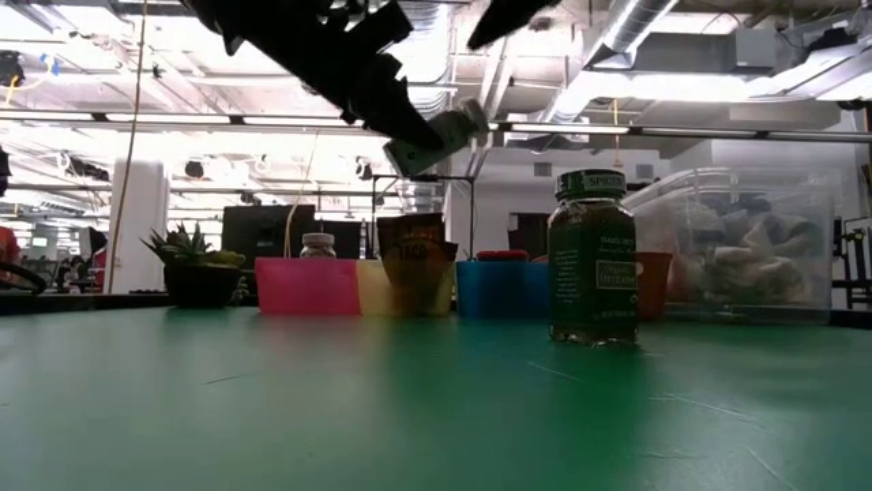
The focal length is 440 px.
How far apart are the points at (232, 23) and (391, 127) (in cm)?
16.0
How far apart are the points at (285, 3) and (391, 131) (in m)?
0.141
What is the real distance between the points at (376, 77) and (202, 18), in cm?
20.2
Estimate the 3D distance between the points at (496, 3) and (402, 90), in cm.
11.3
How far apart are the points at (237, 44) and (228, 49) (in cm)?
1.0
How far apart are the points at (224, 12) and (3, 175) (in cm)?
24.9
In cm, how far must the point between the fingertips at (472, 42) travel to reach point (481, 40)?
3.9
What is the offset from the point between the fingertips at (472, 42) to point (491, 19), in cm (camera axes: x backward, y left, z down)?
4.5, -1.4, 0.0
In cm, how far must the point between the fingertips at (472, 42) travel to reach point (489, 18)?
4.7
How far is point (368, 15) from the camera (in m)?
0.403
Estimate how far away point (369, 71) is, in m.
0.351
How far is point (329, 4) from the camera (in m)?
0.426
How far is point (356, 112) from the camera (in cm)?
35.9
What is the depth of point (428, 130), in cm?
43.6
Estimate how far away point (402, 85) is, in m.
0.395
